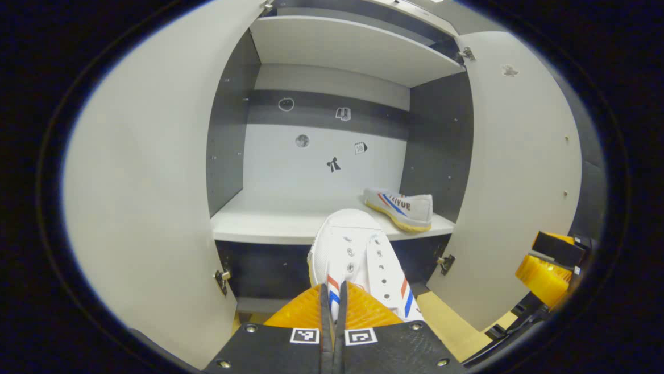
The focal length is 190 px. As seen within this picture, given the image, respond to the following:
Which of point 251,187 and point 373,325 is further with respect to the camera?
point 251,187

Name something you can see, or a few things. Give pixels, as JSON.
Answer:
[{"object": "shoe cabinet", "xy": [287, 216]}]

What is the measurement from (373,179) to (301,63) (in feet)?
1.02

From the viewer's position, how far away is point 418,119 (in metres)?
0.33

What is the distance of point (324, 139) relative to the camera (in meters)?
0.33

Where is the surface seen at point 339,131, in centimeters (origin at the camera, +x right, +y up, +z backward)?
(1.3, 11.9, -33.1)

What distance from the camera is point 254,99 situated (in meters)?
0.27

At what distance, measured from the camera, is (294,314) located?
7.8cm

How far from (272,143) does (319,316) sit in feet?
0.99

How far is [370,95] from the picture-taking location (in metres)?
0.33

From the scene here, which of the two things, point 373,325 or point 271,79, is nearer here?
point 373,325

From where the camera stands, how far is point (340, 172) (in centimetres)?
35.5

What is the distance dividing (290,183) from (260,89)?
0.689 feet

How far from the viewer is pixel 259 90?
0.27m

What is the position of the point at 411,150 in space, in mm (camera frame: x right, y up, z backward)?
(169, 89, -352)

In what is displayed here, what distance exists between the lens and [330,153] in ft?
1.12

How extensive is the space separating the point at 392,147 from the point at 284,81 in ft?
0.88

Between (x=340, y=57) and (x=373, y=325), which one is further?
(x=340, y=57)
